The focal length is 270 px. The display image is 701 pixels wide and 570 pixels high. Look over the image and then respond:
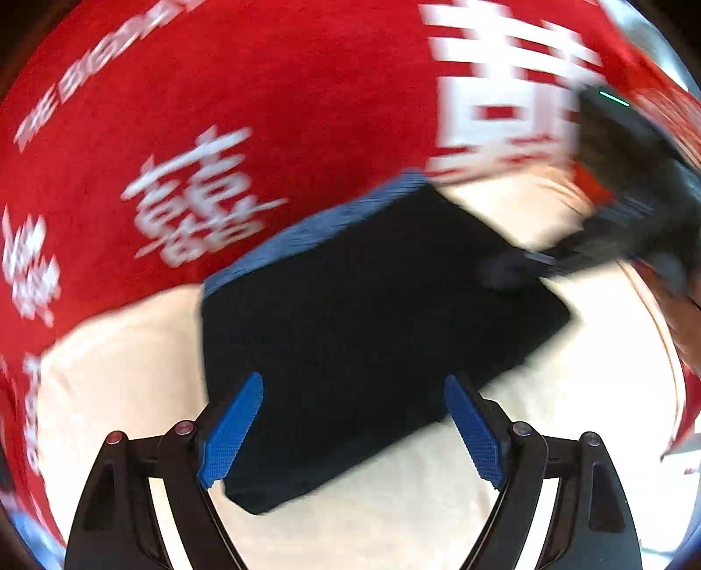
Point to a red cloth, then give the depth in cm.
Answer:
(219, 110), 17.7 cm

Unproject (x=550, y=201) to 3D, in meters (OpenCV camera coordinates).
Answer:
(0.286, -0.140, 0.295)

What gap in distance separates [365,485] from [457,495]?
0.07m

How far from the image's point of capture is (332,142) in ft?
0.77

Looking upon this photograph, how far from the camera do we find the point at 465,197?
306 millimetres

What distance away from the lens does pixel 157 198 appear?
0.21m

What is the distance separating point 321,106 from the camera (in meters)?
0.20

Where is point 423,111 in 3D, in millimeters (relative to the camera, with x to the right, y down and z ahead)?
(74, -196, 226)

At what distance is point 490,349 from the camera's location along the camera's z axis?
0.554 ft

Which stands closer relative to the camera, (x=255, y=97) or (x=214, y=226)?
(x=255, y=97)

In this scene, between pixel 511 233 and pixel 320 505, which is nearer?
pixel 320 505

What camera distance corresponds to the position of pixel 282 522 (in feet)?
0.55

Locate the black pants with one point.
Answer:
[373, 325]

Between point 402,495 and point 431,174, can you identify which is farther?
point 431,174

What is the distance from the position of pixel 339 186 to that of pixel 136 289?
30.4cm

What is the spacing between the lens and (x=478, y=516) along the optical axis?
0.15 m

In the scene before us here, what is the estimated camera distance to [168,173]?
200mm

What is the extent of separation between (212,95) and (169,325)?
0.880 ft

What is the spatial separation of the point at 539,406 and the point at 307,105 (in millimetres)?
338
